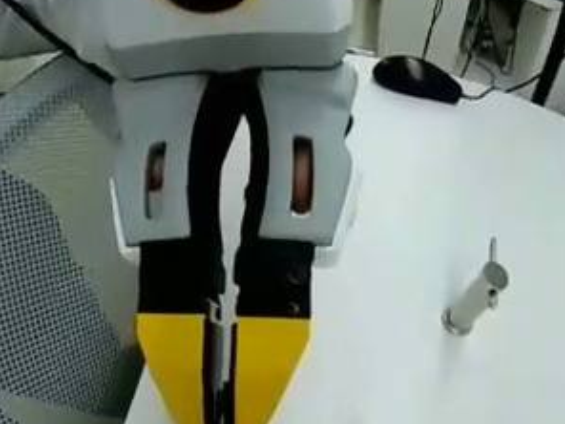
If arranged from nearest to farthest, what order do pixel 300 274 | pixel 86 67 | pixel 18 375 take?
pixel 300 274, pixel 18 375, pixel 86 67

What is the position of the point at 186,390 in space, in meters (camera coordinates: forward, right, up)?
(0.103, -0.026, -0.050)

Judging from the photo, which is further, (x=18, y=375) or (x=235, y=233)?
(x=235, y=233)

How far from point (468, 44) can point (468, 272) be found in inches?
91.49

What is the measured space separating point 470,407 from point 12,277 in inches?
12.02

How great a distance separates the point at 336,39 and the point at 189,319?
0.094m

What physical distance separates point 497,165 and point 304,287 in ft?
1.197

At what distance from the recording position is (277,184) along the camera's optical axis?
0.120 meters

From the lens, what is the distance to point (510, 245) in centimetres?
32.0

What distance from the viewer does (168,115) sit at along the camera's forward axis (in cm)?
12.9

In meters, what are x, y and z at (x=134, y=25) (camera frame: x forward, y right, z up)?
(0.107, -0.040, 0.058)

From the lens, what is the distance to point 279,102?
0.127m

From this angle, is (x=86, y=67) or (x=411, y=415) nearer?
(x=411, y=415)

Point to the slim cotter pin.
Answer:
[220, 356]

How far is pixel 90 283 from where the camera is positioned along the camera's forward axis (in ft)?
0.817

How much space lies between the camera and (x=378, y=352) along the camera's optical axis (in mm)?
253

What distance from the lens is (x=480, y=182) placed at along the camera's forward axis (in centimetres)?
36.8

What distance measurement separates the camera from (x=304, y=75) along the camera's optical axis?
128 mm
